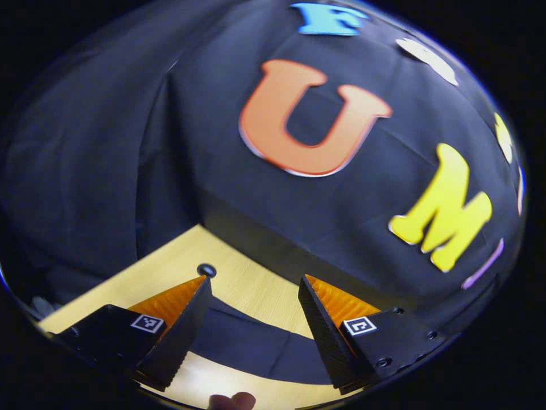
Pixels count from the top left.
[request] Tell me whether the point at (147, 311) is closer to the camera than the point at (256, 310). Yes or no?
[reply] yes
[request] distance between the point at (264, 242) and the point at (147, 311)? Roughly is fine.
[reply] roughly 476 mm
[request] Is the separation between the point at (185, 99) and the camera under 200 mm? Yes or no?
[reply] no
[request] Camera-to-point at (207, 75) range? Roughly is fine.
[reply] roughly 385 mm
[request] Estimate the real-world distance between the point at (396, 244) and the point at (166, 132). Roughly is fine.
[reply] roughly 787 mm
